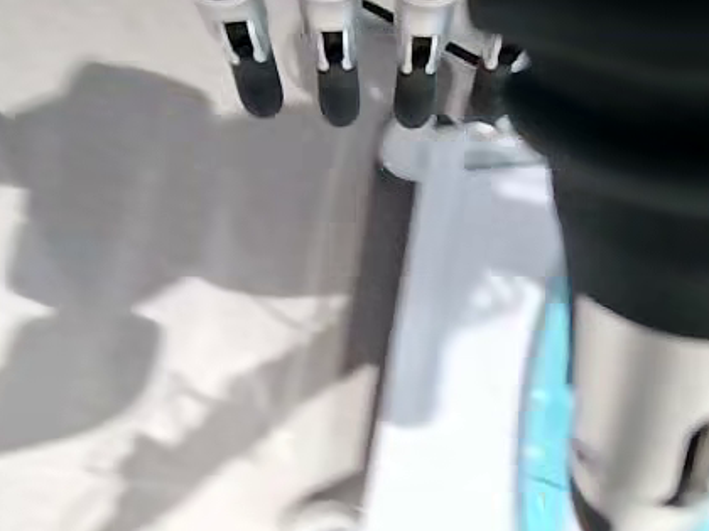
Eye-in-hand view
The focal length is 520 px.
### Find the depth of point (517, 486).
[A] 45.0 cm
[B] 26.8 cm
[A]

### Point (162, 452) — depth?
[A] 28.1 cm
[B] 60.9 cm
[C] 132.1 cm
[B]

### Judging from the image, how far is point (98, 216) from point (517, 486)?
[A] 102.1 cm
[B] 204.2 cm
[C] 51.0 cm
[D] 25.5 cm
[C]

